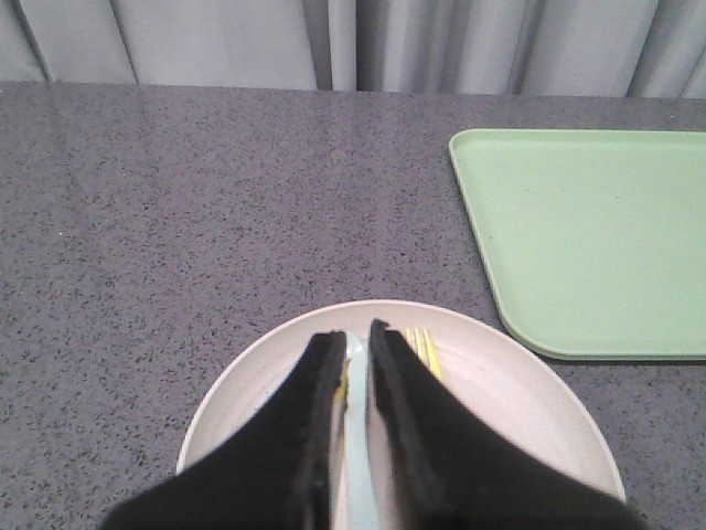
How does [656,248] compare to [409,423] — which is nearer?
[409,423]

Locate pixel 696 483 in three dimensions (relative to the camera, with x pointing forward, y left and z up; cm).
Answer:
(27.1, -17.1, -12.1)

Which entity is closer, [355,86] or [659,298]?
[659,298]

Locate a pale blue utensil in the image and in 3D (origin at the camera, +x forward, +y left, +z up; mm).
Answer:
(355,443), at (136, 0, -51)

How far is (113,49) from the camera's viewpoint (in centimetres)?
56.2

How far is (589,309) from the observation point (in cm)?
35.6

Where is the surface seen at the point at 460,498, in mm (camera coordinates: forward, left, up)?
(61, -12, -29)

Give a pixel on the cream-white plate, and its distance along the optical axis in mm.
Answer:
(507, 410), 297 mm

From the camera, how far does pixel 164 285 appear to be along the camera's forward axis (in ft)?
1.188

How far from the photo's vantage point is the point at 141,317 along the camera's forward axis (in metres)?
0.340

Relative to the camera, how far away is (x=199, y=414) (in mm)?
258

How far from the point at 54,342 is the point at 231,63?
357 mm

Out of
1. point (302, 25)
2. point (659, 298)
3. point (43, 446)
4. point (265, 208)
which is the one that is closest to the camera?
point (43, 446)

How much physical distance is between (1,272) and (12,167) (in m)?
0.136

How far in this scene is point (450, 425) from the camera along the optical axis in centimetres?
7.9

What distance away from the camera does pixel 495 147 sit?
512 millimetres

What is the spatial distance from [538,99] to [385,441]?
578 millimetres

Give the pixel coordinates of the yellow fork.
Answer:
(421, 350)

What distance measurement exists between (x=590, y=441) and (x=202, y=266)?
0.260 metres

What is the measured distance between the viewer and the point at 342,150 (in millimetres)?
501
